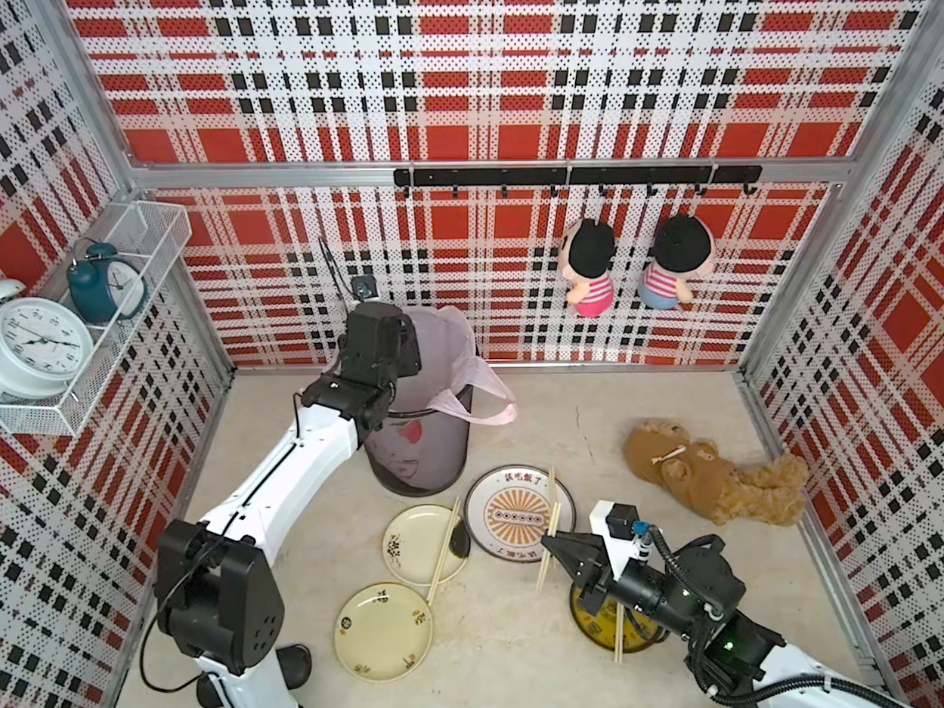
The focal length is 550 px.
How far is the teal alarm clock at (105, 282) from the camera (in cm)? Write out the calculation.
Opposite edges: (105, 242), (105, 322)
True span: about 11.2 cm
Span in pixels = 322 - 242 = 80 px
Depth = focal length * true span / span in pixels = 550 * 11.2 / 80 = 77.0 cm
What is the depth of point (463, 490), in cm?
103.3
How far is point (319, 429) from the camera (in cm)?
57.6
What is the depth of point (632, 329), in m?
1.229
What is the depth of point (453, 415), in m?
0.800
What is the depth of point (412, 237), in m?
1.041
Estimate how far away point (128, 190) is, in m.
0.906
